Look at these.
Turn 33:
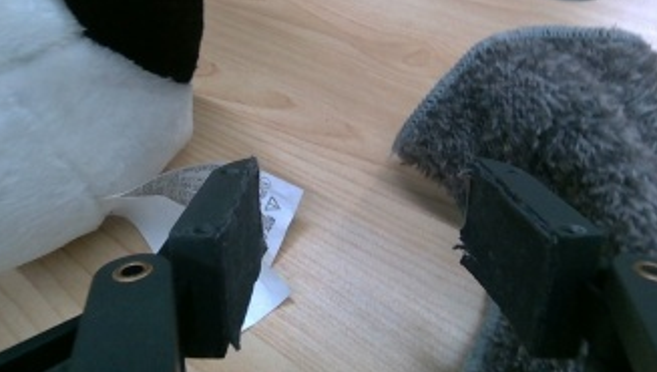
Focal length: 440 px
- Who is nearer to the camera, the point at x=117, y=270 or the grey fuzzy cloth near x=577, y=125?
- the point at x=117, y=270
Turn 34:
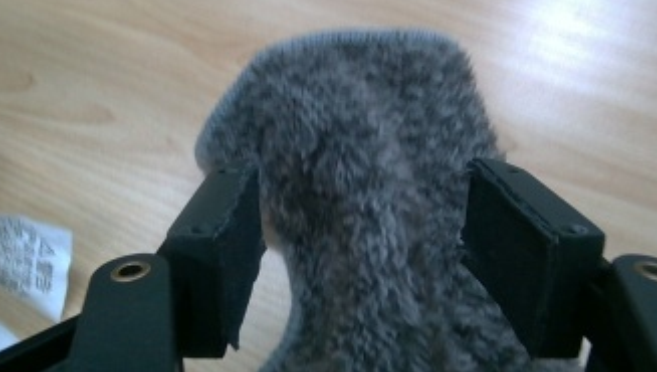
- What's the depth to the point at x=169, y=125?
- approximately 190 mm
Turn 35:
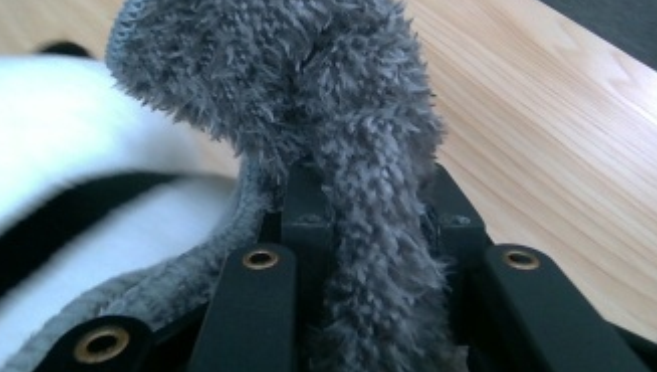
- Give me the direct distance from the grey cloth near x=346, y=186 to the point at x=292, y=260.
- approximately 17 mm
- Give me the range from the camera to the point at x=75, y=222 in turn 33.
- approximately 153 mm
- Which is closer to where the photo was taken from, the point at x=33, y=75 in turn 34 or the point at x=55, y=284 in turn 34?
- the point at x=55, y=284 in turn 34
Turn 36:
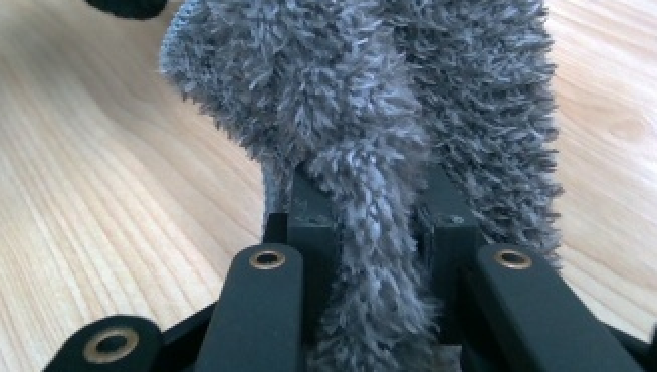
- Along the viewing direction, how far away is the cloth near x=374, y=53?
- approximately 83 mm
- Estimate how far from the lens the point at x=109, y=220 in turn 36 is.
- approximately 207 mm
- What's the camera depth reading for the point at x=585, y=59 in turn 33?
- approximately 150 mm
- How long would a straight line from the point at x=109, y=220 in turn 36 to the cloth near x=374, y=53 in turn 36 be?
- approximately 172 mm
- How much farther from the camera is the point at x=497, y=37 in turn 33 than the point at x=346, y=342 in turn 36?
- 67 mm
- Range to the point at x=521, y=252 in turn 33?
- approximately 77 mm
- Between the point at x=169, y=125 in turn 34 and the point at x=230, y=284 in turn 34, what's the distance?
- approximately 134 mm
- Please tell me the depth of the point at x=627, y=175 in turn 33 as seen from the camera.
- approximately 114 mm
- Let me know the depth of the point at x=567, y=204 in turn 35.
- approximately 241 mm
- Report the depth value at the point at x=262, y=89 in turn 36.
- approximately 85 mm
